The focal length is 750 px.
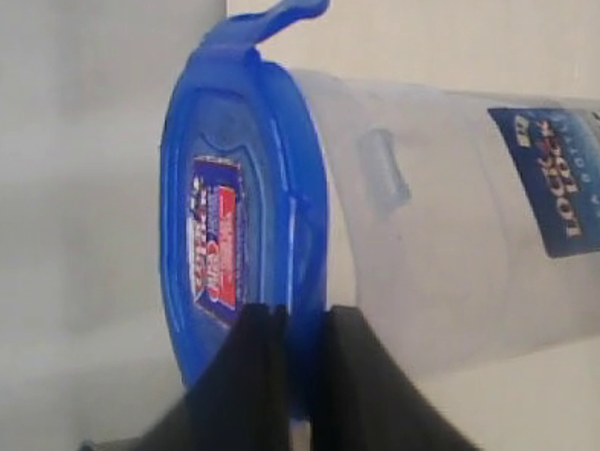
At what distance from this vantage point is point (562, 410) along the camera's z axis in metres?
0.312

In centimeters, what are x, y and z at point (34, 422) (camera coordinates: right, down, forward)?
(-19.0, 14.1, 55.2)

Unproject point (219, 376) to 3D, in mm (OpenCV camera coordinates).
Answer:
(-10, 19, 96)

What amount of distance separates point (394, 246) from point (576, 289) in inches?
2.17

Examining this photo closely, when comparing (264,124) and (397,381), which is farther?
(264,124)

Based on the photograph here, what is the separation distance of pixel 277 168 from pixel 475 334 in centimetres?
6.3

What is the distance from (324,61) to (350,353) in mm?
371

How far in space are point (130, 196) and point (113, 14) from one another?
0.132 metres

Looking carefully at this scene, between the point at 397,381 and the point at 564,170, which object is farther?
the point at 564,170

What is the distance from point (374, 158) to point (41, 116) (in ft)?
1.427

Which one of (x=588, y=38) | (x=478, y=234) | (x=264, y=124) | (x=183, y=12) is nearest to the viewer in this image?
(x=264, y=124)

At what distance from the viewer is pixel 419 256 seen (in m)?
0.146

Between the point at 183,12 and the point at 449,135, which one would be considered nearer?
the point at 449,135

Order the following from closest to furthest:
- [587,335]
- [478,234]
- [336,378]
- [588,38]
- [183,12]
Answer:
[336,378]
[478,234]
[587,335]
[588,38]
[183,12]

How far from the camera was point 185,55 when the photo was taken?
569 millimetres

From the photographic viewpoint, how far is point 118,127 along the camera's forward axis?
55.3 centimetres

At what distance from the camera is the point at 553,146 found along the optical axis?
0.177m

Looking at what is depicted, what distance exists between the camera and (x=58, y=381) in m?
0.556

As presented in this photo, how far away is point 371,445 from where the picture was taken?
7.8 centimetres

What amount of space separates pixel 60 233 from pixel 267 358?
0.474 m

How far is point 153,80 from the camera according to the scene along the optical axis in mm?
560

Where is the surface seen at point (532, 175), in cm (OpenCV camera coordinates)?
(5.2, -1.1, 16.9)

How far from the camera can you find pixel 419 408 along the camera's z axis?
0.088 meters
